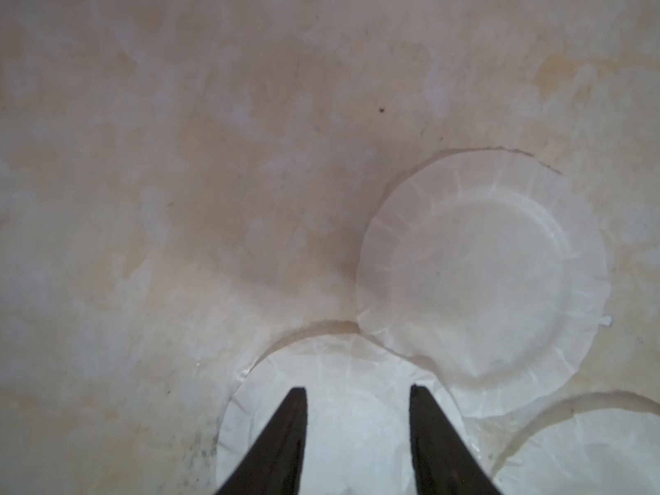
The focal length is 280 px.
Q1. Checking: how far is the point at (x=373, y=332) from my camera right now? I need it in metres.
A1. 0.132

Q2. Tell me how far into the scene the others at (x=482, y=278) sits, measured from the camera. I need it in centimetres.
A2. 12.6

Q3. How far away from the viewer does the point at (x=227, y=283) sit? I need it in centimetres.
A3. 13.7

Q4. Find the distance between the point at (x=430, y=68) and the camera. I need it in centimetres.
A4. 12.0

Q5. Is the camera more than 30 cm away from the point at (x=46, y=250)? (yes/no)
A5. no

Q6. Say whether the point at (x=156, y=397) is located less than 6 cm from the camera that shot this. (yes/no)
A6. no

